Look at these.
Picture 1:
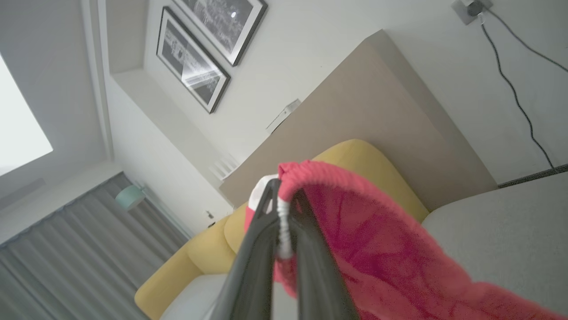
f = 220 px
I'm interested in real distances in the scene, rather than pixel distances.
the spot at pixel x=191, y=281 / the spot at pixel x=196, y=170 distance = 4.0 feet
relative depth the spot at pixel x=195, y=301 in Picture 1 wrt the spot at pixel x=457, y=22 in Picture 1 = 2.9 feet
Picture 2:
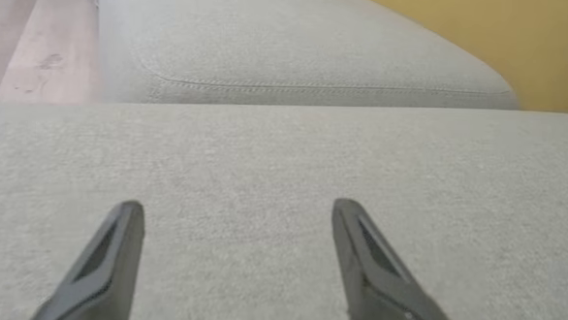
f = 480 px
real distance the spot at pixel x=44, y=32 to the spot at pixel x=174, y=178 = 5.5 feet
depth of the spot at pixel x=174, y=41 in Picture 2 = 1.9 feet
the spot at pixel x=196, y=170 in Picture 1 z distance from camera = 5.9 feet
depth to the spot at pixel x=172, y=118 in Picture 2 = 1.1 feet
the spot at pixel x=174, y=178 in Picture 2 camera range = 0.8 feet
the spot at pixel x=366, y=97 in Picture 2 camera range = 2.0 feet
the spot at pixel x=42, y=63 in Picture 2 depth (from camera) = 4.5 feet
